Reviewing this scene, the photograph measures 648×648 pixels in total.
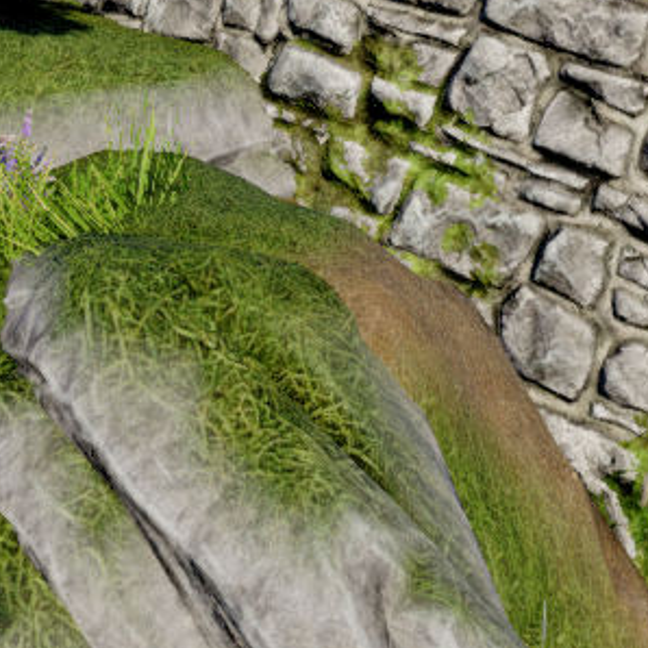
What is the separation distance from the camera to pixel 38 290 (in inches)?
107

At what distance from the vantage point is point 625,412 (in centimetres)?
495

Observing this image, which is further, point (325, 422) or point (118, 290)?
point (325, 422)

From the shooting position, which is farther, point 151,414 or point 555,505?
point 555,505

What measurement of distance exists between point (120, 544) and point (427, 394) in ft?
5.05

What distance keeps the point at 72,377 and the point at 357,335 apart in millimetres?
1264

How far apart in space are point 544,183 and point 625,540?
242cm

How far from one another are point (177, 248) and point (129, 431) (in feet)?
2.97

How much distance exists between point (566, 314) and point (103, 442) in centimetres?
358

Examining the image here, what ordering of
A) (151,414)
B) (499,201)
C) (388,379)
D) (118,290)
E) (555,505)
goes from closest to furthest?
1. (151,414)
2. (118,290)
3. (388,379)
4. (555,505)
5. (499,201)

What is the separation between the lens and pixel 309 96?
5494 mm

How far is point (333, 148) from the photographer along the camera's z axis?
5.51 meters

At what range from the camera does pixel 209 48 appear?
6018 mm

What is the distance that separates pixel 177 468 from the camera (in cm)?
222

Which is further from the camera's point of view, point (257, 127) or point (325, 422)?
point (257, 127)

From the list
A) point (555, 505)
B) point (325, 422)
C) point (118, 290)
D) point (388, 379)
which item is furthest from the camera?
point (555, 505)

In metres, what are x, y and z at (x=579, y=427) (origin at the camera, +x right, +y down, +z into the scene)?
(1.75, 0.65, 5.07)

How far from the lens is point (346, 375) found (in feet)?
9.23

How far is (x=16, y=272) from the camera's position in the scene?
126 inches

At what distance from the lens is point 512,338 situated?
514 centimetres

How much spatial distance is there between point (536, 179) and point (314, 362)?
9.30 feet

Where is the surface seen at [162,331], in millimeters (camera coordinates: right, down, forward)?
(-553, 6, 2415)

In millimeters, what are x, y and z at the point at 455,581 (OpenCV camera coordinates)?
(417, 785, 2461)
